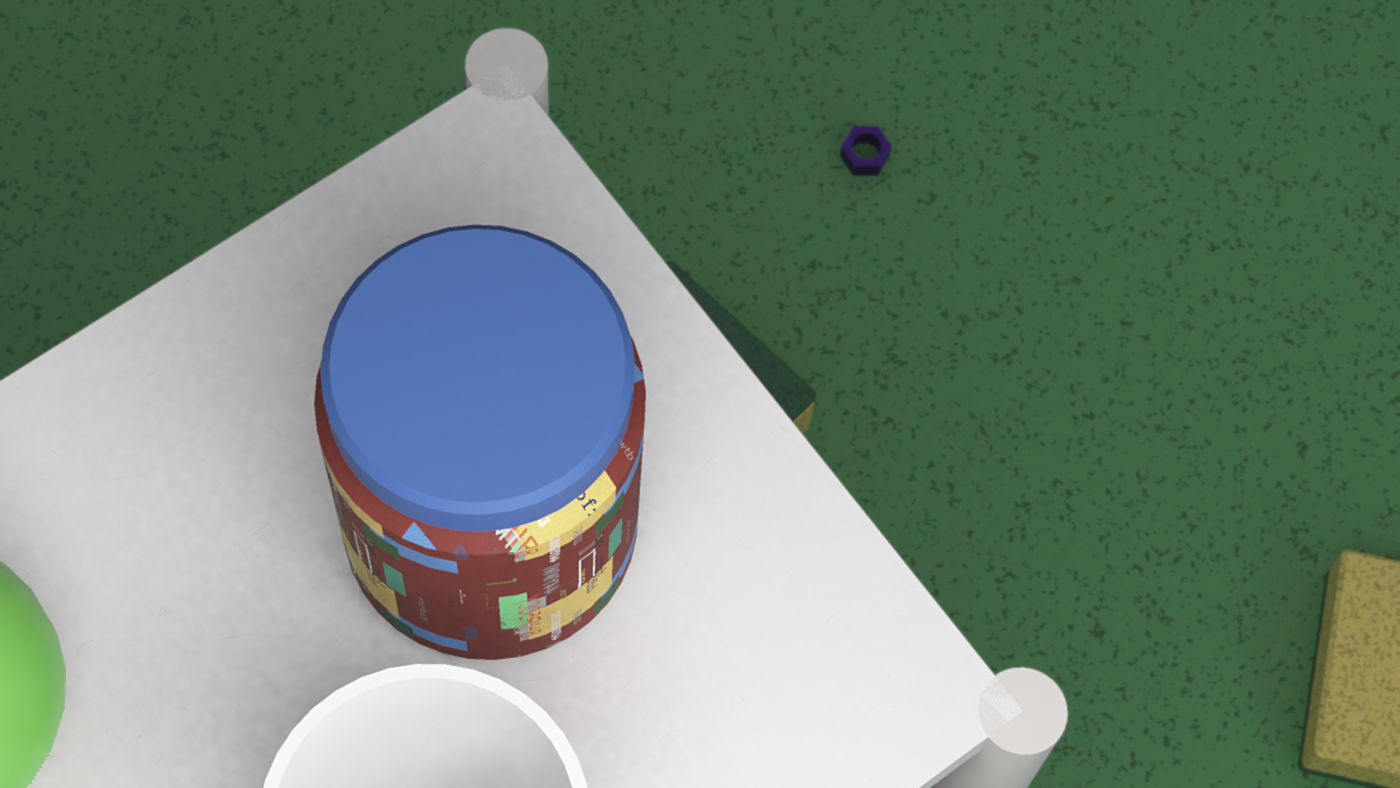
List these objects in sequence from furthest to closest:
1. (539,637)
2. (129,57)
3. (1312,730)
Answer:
1. (129,57)
2. (1312,730)
3. (539,637)

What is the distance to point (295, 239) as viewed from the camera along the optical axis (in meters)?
0.71

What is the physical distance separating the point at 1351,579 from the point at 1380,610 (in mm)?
17

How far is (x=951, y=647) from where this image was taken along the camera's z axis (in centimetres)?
67.6

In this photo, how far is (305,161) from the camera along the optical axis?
1.20 metres

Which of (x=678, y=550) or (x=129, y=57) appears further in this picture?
(x=129, y=57)

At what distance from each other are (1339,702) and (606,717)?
20.38 inches

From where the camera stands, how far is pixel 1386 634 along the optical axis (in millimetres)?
1113

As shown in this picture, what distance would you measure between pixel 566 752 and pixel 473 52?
0.22 metres

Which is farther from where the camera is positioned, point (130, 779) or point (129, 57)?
point (129, 57)

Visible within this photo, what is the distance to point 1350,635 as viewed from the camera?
1112 mm

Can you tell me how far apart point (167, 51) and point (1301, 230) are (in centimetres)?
50.3

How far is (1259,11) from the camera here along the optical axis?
1.25 metres

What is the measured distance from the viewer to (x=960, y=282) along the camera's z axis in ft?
3.92

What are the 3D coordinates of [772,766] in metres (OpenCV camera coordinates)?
(0.017, 0.089, 0.663)

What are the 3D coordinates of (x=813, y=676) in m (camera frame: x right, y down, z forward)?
(0.028, 0.068, 0.672)

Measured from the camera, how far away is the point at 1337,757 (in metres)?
1.09
